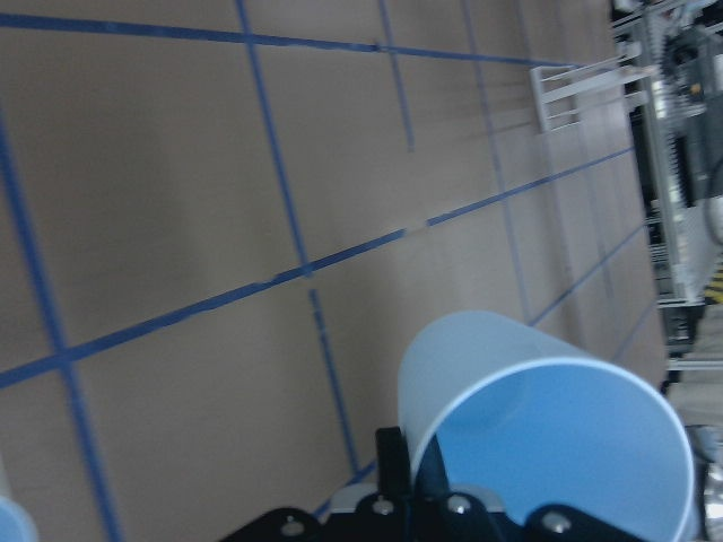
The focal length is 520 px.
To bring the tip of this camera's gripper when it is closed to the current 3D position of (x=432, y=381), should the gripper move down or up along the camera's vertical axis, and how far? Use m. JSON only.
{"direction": "up", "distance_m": 0.025}

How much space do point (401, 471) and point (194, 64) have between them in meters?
0.491

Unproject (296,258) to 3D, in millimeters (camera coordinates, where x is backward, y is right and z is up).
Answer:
(-597, -80, 14)

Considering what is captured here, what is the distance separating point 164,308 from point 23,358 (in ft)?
0.384

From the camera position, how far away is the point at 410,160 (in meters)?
0.766

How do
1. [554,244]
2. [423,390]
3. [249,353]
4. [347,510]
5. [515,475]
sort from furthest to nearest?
[554,244]
[249,353]
[515,475]
[423,390]
[347,510]

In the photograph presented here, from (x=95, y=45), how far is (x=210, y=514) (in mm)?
420

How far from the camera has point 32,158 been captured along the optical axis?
39.3cm

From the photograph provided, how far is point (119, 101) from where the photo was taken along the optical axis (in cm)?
44.8

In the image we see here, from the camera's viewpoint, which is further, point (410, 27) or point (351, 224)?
point (410, 27)

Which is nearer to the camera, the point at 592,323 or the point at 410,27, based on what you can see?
the point at 410,27

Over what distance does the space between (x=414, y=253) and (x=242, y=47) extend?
0.354 meters

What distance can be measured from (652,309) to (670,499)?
1617 mm

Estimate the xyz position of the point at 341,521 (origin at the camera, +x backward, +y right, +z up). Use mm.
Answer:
(-114, -5, -55)

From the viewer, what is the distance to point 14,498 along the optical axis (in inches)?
13.74

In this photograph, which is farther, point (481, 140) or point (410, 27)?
point (481, 140)

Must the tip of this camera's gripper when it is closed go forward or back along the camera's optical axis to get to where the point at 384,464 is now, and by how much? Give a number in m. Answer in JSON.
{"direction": "back", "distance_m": 0.025}

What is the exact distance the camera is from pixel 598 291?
4.030ft

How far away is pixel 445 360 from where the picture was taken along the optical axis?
161 millimetres

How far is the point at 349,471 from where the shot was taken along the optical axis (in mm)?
627

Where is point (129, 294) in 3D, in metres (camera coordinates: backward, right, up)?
(-0.433, -0.197, -0.020)

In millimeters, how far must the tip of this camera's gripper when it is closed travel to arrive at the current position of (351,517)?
51

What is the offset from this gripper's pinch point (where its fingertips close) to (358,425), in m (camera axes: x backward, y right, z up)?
(-0.489, -0.022, -0.134)

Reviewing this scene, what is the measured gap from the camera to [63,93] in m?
0.414

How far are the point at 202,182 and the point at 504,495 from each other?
416 mm

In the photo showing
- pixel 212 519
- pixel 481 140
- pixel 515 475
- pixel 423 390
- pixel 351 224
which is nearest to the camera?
pixel 423 390

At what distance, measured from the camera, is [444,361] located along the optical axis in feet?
0.529
